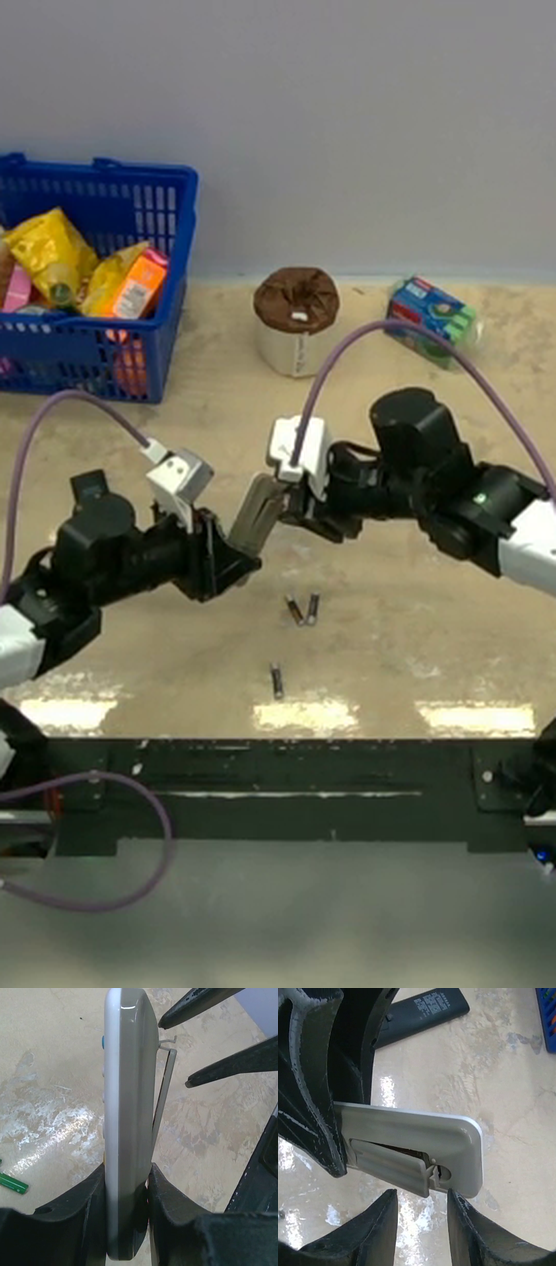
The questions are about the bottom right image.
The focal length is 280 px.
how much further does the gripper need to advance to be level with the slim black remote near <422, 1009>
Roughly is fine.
around 0.30 metres
